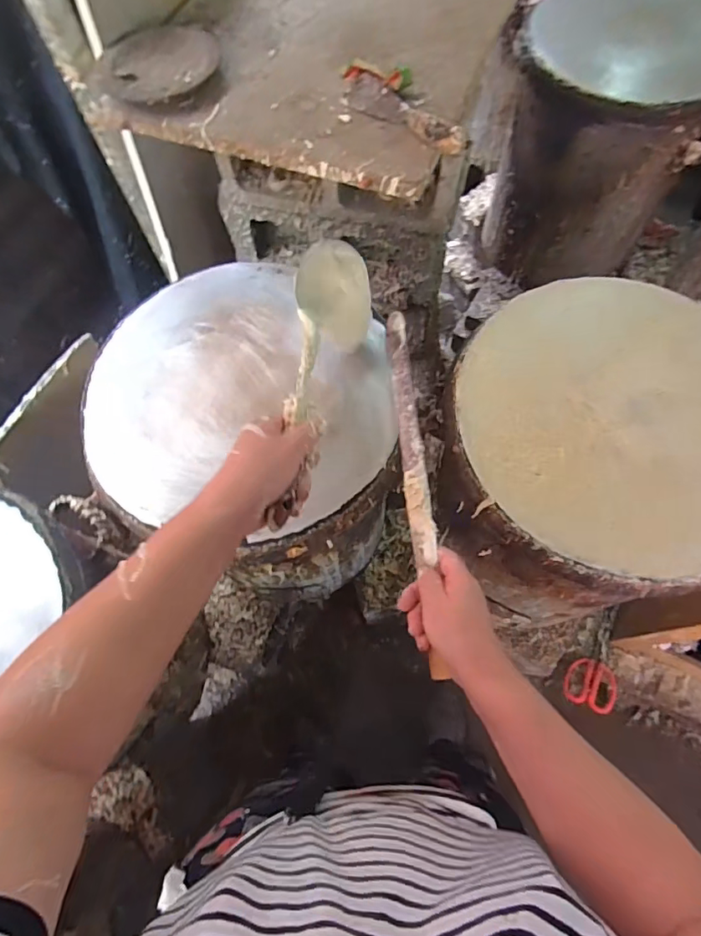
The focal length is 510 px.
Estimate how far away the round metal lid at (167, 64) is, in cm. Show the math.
Opposite edges: (99, 73), (220, 50)
Actual span: about 15.7 cm
Apparent span = sqrt((220 - 99)^2 + (73 - 50)^2) = 123 px
Depth = focal length * actual span / apparent span = 510 * 15.7 / 123 = 65.1 cm
